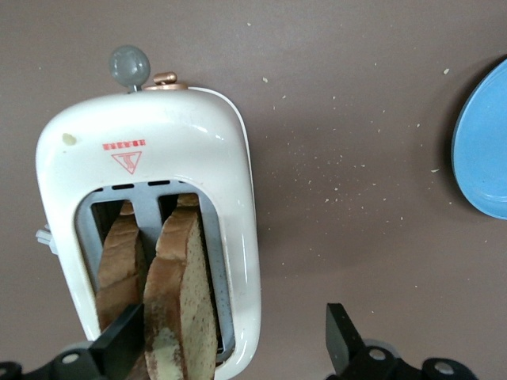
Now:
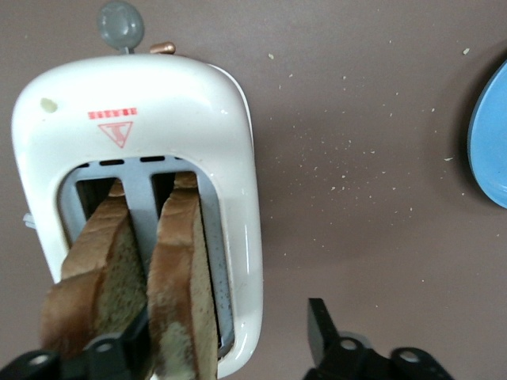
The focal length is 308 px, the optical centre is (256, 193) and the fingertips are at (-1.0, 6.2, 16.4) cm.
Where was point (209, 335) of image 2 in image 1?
[203, 340]
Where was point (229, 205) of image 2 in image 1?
[228, 222]
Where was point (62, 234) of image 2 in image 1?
[79, 251]
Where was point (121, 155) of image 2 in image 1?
[131, 180]
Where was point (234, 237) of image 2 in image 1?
[233, 251]
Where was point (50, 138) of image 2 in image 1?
[69, 167]
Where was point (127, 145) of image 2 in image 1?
[136, 171]
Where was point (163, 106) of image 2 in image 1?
[168, 137]
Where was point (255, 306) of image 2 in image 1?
[253, 314]
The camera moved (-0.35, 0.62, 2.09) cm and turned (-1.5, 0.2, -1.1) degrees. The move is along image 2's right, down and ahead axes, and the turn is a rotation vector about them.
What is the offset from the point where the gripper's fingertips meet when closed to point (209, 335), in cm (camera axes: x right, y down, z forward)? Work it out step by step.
Same point in image 1: (203, 340)
Lens distortion: small
Without the rotation = (203, 340) rotated by (1.5, -0.2, 1.1) degrees = (200, 329)
Parallax in x = 200 - 209 = -9 px, too small to triangulate
Depth by eye ≈ 15.4 cm
Right of the camera = (x - centre x) · depth / focal length = (209 - 256) · 15.4 / 308 = -2.4 cm
Down from the camera = (y - centre y) · depth / focal length = (335 - 193) · 15.4 / 308 = 7.1 cm
Offset = (right, down, depth) - fingertips = (-2.4, 7.1, 15.4) - (-1.0, 6.2, 16.4) = (-1.4, 0.9, -1.0) cm
Between the fingers? yes
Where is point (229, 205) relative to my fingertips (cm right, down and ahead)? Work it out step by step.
Same point in image 1: (228, 222)
Lens distortion: small
Without the rotation = (228, 222) rotated by (1.5, -0.2, 1.1) degrees = (227, 213)
Parallax in y = 213 - 205 = 8 px, too small to triangulate
Depth by eye ≈ 17.4 cm
Right of the camera = (x - centre x) · depth / focal length = (229 - 256) · 17.4 / 308 = -1.5 cm
Down from the camera = (y - centre y) · depth / focal length = (205 - 193) · 17.4 / 308 = 0.7 cm
Offset = (right, down, depth) - fingertips = (-1.5, 0.7, 17.4) - (-1.0, 6.2, 16.4) = (-0.5, -5.5, 1.0) cm
Between the fingers? no
